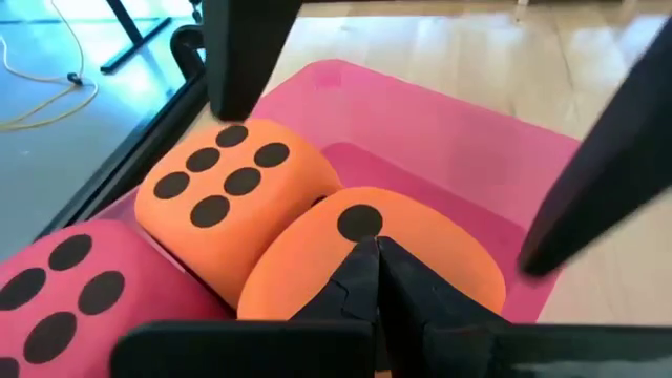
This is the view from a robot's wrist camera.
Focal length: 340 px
Q: The pink tray @ <441, 137> vs pixel <567, 69>: is the first one nearer the camera?
A: yes
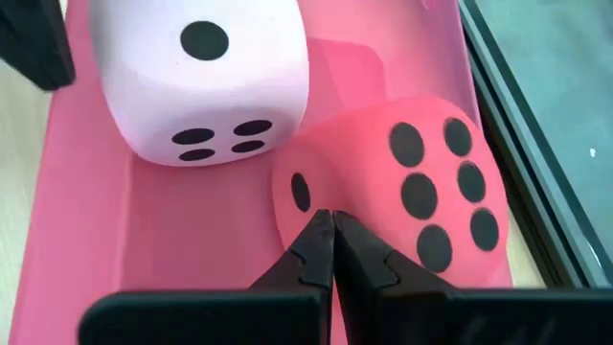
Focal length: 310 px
Q: Pixel <87, 256> vs the pink die @ <207, 81>: is the first one nearer the camera?
A: no
